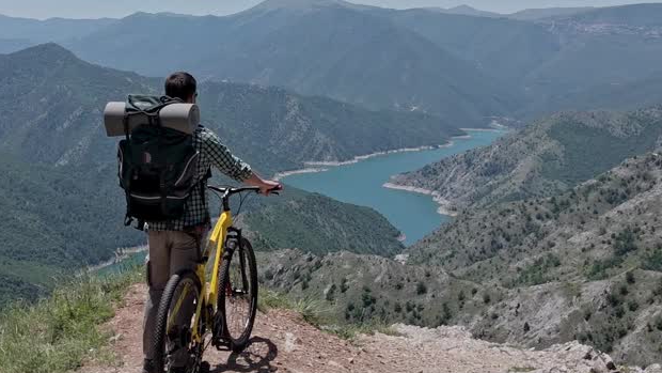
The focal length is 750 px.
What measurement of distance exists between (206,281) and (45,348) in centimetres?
280

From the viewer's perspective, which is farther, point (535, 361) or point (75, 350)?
point (535, 361)

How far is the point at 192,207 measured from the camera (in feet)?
25.7

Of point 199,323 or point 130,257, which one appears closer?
point 199,323

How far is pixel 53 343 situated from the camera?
10.1 metres

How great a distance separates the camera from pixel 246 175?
8.24 m

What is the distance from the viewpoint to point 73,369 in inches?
355

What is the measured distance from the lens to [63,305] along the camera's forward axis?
36.7 feet

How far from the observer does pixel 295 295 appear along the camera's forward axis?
45.6ft

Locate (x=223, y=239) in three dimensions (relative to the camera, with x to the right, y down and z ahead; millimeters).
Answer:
(-1236, 607, 8458)

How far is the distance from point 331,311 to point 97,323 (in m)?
5.12

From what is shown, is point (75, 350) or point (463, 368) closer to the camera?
point (75, 350)

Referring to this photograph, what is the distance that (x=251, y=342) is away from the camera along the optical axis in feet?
33.6

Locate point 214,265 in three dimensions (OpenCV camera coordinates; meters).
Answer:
(-1.33, 0.89, 8.39)

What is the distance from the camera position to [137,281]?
39.9 ft

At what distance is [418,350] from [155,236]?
6540 millimetres

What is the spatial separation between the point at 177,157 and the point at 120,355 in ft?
10.6

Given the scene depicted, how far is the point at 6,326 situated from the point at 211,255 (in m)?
4.71

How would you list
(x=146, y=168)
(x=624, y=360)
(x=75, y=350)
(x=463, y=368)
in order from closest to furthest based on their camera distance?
(x=146, y=168) → (x=75, y=350) → (x=463, y=368) → (x=624, y=360)

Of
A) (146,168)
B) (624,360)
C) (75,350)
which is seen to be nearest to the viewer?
(146,168)

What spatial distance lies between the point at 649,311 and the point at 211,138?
3367 inches

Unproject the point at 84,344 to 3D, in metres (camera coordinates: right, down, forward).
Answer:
(-3.22, 2.06, 9.66)

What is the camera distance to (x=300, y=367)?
385 inches
